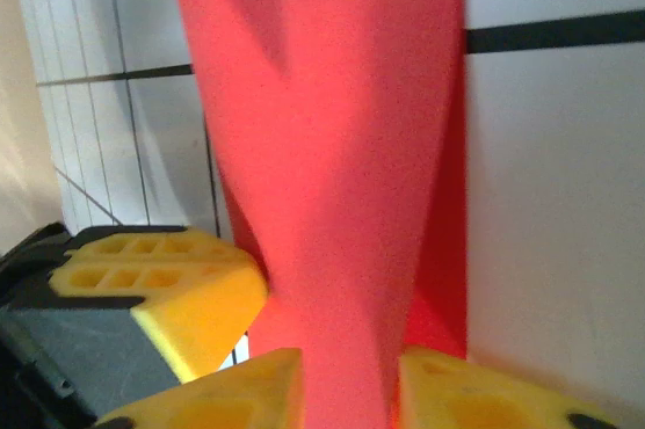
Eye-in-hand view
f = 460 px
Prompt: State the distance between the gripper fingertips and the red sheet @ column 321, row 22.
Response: 74 millimeters

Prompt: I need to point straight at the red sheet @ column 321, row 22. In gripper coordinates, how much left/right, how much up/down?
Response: 5 millimeters to the left, then 63 millimeters up

